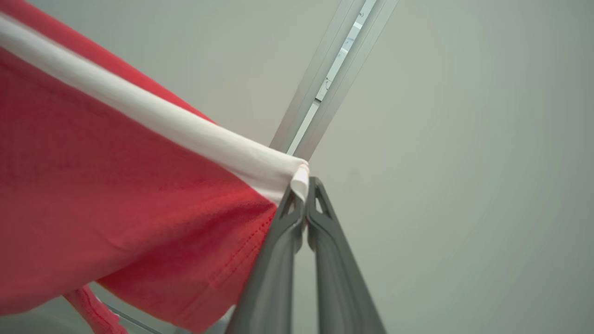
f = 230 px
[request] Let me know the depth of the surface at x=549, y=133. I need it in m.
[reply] That's 0.401 m.
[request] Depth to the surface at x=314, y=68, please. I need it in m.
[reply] Depth: 0.402 m.
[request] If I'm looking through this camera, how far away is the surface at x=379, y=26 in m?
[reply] Roughly 0.383 m.
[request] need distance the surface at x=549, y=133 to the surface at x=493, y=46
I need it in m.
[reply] Just about 0.193 m.
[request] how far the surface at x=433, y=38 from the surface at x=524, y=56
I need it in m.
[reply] I'd say 0.162 m.
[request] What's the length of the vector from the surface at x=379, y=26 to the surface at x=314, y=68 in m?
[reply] Looks like 0.127 m.
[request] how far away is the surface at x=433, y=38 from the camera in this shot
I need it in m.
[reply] About 0.382 m.
